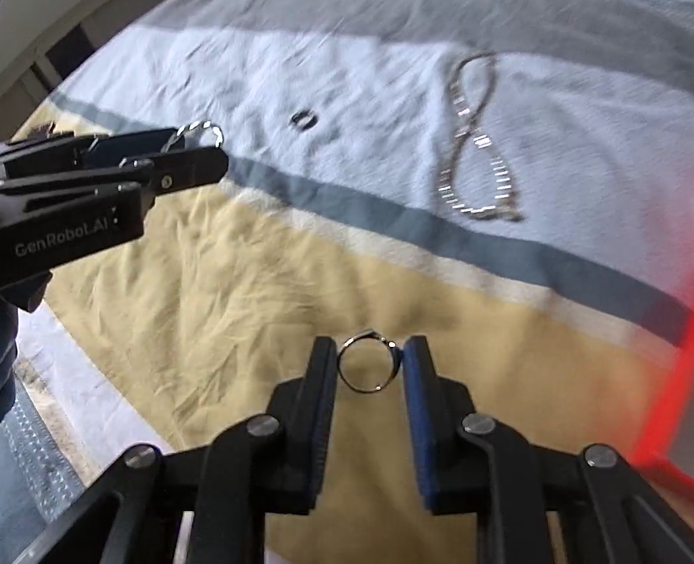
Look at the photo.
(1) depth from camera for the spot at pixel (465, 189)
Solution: ~8.9 in.
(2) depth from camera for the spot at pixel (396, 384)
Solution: ~7.3 in.
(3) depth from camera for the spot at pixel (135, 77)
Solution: ~17.4 in.
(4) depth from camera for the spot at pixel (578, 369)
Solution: ~6.3 in.
